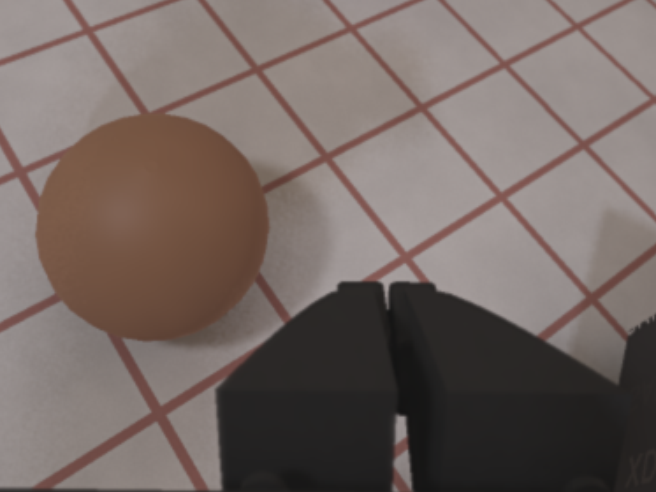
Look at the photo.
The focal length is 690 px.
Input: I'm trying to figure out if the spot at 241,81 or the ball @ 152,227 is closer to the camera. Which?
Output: The ball @ 152,227
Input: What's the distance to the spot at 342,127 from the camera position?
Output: Around 0.274 m
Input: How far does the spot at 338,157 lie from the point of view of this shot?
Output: Around 0.267 m
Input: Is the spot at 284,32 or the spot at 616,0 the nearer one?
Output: The spot at 284,32
